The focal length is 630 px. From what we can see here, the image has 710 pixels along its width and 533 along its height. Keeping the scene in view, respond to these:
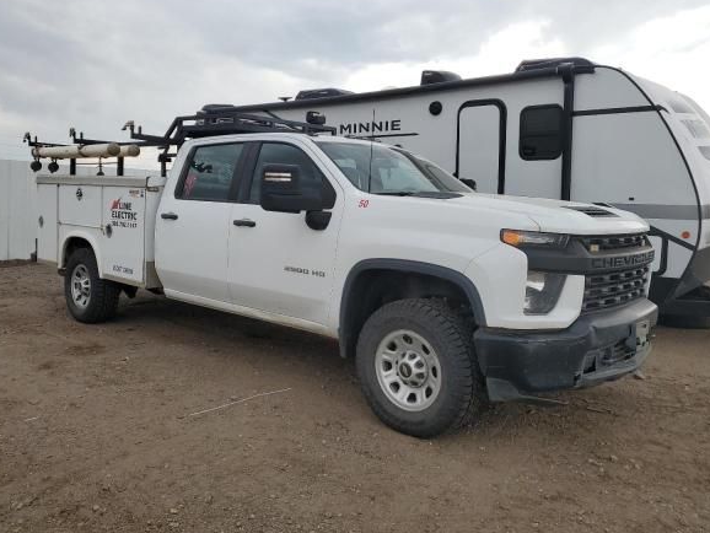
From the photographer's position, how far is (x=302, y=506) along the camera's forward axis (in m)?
3.14

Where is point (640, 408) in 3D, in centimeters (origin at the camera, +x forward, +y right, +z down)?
(475, 211, 105)

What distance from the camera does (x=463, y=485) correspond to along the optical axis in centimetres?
344

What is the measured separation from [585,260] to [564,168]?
378 cm

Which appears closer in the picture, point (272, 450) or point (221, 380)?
point (272, 450)

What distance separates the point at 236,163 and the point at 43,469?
111 inches

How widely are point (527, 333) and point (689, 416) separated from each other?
1892 millimetres

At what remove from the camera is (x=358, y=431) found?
4.10 meters

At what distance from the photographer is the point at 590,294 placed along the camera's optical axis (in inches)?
148

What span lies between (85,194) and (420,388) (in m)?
4.51

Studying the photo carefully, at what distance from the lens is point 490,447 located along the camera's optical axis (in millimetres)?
3959

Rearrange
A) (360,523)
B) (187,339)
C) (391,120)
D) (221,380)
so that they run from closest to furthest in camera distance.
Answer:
(360,523), (221,380), (187,339), (391,120)

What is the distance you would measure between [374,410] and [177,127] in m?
3.85

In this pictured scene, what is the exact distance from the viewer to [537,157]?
7253 millimetres

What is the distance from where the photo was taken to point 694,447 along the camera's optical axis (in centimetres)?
405

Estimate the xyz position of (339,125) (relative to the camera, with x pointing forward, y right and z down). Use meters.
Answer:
(9.05, -0.22, -2.02)

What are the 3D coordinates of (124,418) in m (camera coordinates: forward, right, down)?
(4.20, -1.54, 1.01)

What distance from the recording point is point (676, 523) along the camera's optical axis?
3.11 m

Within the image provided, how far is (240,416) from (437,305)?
1539mm

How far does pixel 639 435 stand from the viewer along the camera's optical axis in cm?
422

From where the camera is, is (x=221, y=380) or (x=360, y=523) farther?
(x=221, y=380)

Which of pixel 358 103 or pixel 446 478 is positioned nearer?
pixel 446 478

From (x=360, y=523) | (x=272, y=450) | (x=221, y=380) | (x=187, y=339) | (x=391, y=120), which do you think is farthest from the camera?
(x=391, y=120)
